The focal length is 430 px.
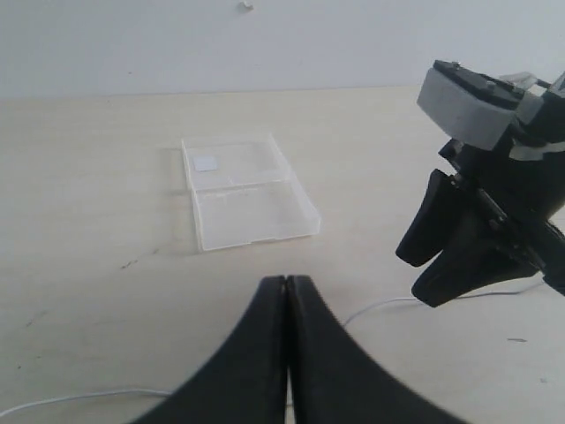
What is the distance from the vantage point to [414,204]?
1.514ft

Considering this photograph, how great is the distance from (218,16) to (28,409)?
506 millimetres

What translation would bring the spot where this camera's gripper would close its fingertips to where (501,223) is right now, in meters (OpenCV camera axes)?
(0.112, -0.016, 0.107)

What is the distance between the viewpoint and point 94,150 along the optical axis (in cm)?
51.0

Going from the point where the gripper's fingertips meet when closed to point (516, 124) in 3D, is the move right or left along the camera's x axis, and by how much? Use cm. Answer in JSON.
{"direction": "right", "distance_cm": 10.9}

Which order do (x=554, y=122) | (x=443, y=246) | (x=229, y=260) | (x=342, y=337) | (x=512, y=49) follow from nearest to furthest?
1. (x=342, y=337)
2. (x=554, y=122)
3. (x=443, y=246)
4. (x=229, y=260)
5. (x=512, y=49)

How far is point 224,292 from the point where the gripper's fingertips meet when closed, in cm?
23.8

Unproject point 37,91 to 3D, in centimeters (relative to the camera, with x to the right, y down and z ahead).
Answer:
(-33.8, -13.9, 60.9)

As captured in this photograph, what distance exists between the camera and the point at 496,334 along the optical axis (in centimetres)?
33.2

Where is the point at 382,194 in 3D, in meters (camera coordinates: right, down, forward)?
(0.111, 0.003, 0.473)

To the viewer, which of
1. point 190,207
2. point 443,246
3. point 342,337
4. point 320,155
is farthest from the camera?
point 320,155

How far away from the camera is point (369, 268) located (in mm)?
381

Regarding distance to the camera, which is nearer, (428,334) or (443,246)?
(443,246)

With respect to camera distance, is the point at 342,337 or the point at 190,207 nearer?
the point at 342,337

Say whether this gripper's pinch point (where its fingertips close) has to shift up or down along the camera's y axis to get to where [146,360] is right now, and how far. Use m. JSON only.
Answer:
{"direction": "down", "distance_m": 0.082}

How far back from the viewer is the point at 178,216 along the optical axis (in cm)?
42.2

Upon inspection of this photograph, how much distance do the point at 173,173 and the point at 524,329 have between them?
1.187 feet

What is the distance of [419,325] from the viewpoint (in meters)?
0.334

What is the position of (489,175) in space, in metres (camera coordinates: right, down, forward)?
(0.109, -0.009, 0.229)

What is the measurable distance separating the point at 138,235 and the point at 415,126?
408 millimetres

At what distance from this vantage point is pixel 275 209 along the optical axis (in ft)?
1.440

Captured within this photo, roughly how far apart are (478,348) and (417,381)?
6.0 cm

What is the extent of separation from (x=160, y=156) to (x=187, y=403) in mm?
470

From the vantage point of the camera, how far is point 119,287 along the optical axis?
34.6 cm

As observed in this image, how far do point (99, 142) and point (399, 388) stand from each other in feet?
1.720

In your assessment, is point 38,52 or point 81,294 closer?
point 81,294

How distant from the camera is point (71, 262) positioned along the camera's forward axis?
0.364 meters
